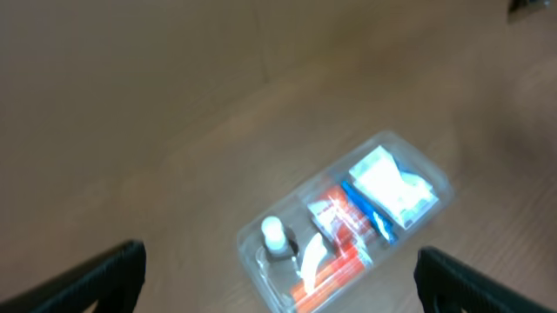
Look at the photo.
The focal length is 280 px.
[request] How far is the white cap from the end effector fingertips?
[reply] About 30.9 cm.
